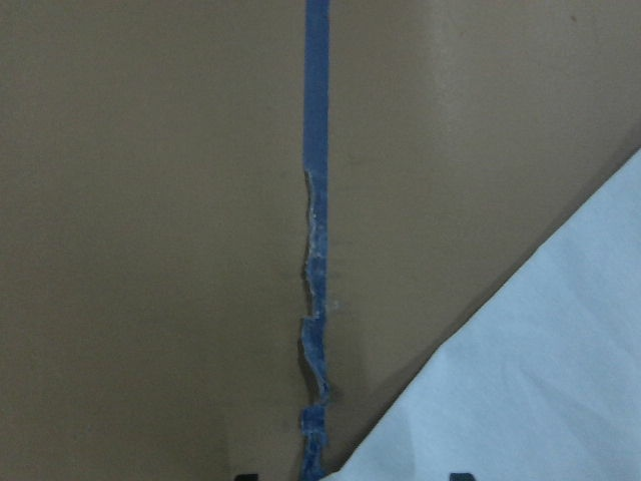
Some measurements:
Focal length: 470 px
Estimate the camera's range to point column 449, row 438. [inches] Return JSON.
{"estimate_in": 6.9}

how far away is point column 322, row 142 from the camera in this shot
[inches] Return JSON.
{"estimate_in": 7.4}

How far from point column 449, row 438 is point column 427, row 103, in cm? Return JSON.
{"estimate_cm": 13.4}

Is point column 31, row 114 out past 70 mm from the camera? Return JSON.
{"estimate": true}

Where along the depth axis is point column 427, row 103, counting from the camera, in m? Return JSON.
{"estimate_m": 0.197}

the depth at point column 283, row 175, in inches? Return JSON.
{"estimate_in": 7.2}

